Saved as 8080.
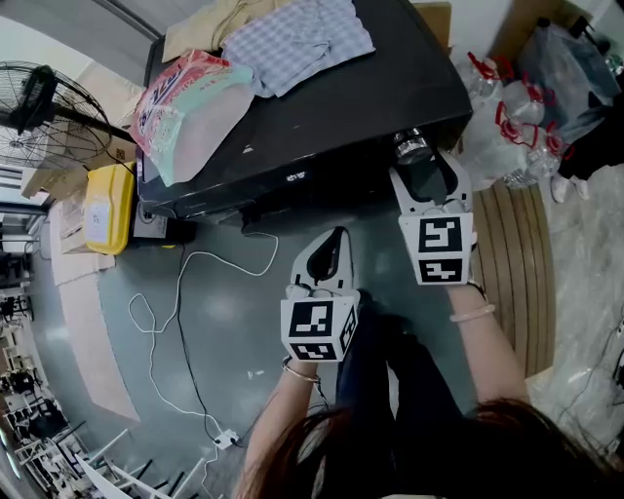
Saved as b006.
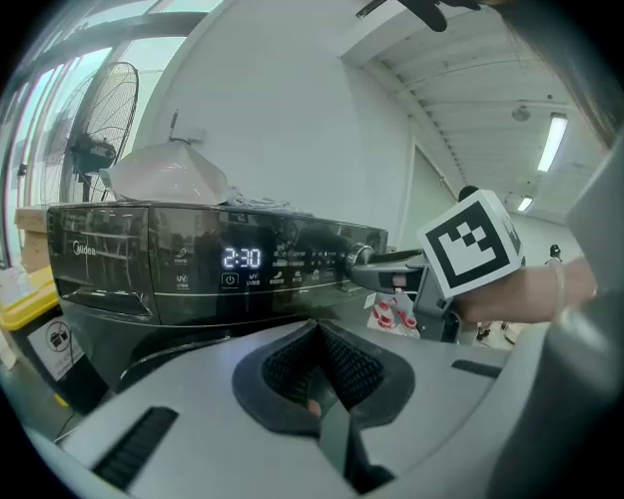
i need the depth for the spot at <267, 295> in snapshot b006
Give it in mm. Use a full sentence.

The camera sees the spot at <267, 295> in snapshot b006 at a depth of 173 mm.

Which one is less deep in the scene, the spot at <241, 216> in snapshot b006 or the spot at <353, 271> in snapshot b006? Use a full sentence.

From the camera's viewpoint, the closer of the spot at <241, 216> in snapshot b006 and the spot at <353, 271> in snapshot b006 is the spot at <241, 216> in snapshot b006.

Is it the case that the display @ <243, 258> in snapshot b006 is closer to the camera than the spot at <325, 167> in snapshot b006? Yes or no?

yes

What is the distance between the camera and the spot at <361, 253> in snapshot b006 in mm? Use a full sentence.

Looking through the camera, the spot at <361, 253> in snapshot b006 is about 231 mm away.

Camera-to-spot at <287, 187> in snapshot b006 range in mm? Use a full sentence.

From the lens, the spot at <287, 187> in snapshot b006 is about 896 mm away.

